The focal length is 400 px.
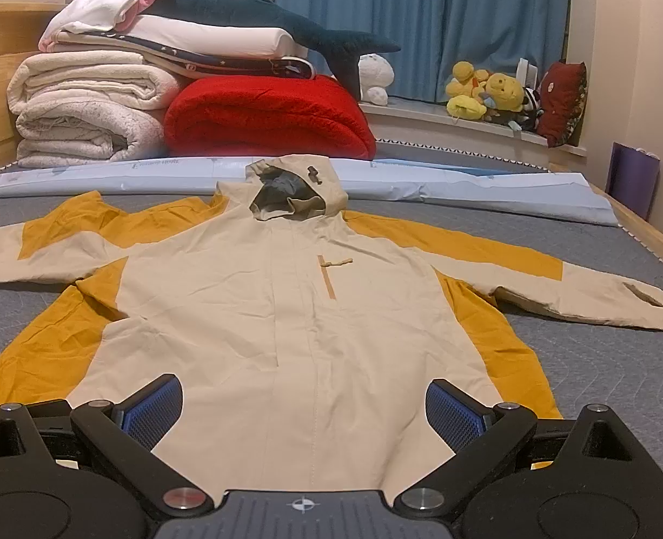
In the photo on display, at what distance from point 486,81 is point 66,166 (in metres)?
1.596

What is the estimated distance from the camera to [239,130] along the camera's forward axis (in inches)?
39.14

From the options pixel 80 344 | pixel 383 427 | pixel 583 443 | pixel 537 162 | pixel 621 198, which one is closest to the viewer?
pixel 583 443

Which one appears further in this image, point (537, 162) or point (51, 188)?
point (537, 162)

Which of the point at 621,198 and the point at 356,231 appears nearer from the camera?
the point at 356,231

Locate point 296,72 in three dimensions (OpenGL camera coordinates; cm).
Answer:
(-9.5, 56.1, -105.3)

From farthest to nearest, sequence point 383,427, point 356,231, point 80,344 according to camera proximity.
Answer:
1. point 356,231
2. point 80,344
3. point 383,427

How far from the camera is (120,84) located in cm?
97.3

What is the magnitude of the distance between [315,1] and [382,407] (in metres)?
2.157

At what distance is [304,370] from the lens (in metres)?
0.365

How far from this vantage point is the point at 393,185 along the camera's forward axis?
3.061 feet

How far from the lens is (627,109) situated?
126.8 centimetres

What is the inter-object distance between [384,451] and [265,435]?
95mm

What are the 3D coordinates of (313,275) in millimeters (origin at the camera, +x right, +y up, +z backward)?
(-25, -8, -571)

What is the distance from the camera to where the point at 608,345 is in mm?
480

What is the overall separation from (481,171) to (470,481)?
1261mm

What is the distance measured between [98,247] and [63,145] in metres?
0.726

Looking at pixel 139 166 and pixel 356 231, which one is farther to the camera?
pixel 139 166

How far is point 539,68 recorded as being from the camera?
1796mm

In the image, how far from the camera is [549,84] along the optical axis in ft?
4.702

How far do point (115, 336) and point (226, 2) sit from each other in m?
1.126

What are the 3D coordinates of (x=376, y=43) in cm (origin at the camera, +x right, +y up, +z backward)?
(13.6, 65.7, -103.7)

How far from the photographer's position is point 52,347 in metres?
0.368
